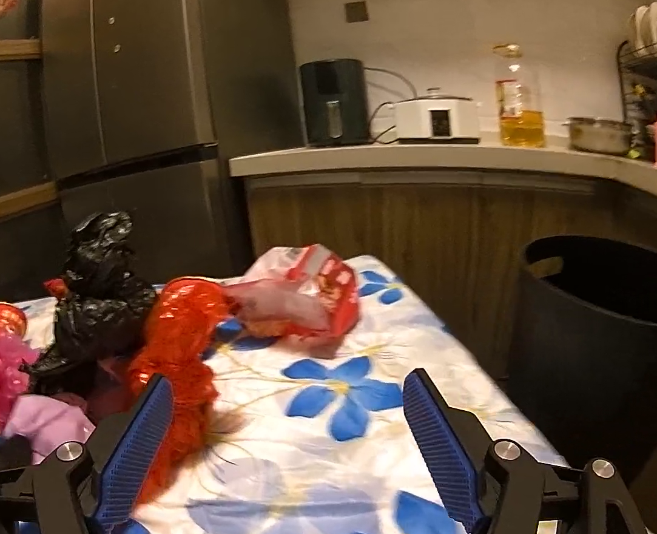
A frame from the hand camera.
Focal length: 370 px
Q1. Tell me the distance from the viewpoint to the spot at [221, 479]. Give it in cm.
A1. 18.2

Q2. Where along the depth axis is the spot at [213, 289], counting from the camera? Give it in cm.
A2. 20.1

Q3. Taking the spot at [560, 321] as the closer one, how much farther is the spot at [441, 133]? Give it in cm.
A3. 73.8

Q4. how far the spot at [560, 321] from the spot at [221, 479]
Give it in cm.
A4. 25.5

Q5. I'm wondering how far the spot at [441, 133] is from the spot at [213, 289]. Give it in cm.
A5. 95.0

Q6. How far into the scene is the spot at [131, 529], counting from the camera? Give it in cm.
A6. 14.2

